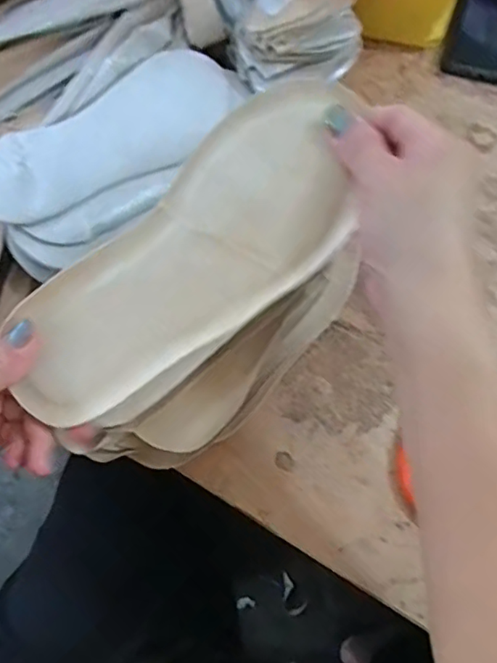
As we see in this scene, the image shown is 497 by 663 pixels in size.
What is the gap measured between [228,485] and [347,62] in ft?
1.279

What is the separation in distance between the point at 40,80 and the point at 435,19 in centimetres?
36.5

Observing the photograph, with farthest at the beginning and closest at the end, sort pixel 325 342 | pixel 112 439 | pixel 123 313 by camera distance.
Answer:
pixel 325 342
pixel 112 439
pixel 123 313

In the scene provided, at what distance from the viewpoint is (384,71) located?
56.5 cm

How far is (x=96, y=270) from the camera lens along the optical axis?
1.005 feet

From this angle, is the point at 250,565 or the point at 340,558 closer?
the point at 340,558

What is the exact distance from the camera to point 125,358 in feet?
0.982

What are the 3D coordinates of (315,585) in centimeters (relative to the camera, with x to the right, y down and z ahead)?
(12.5, 47.7, 100.2)

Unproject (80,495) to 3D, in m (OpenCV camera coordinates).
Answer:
(-0.175, 0.170, 0.559)

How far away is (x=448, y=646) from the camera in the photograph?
25.2 centimetres

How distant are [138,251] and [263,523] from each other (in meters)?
0.197

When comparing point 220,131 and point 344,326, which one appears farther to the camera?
point 344,326

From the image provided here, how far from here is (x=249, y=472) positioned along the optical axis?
1.247 ft

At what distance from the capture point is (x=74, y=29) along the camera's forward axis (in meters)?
0.496

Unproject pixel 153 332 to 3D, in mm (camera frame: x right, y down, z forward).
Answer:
(-52, 2, 302)

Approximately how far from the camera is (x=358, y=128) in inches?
12.24

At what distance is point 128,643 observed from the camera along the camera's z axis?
513 millimetres

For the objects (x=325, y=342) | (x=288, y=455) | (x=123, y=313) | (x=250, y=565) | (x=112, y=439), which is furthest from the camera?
(x=250, y=565)

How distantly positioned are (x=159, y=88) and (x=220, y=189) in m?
0.221

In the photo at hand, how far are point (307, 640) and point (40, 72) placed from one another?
0.910 meters

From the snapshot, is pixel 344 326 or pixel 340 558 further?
pixel 344 326

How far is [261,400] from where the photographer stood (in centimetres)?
39.5

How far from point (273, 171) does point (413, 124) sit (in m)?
0.076
